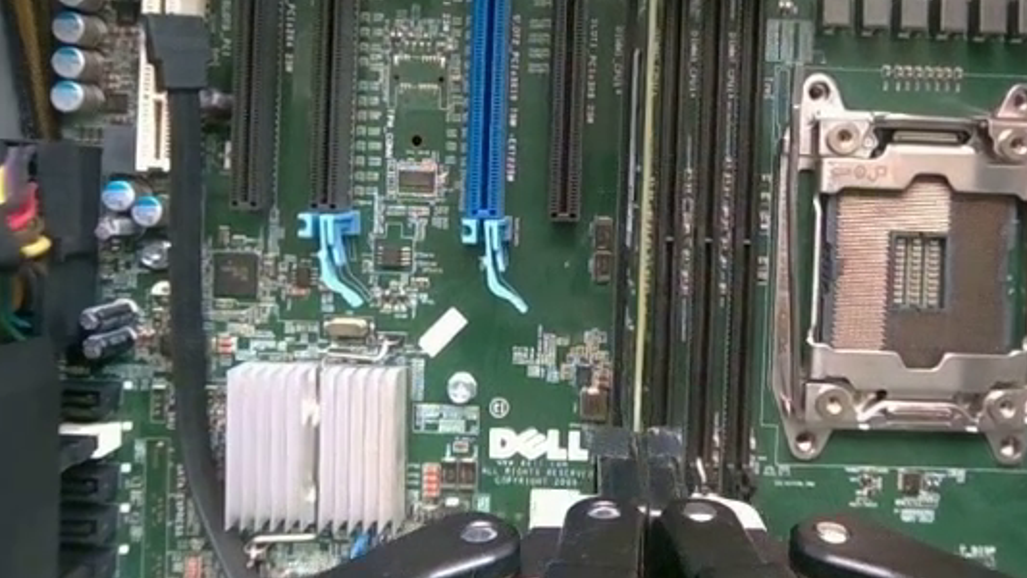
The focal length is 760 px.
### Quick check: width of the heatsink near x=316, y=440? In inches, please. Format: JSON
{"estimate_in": 1.8}

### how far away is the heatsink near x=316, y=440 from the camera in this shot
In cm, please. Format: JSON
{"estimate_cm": 19.4}

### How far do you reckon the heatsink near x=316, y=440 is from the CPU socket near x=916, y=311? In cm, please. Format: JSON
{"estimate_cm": 16.1}

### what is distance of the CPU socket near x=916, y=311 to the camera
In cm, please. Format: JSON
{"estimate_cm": 20.1}

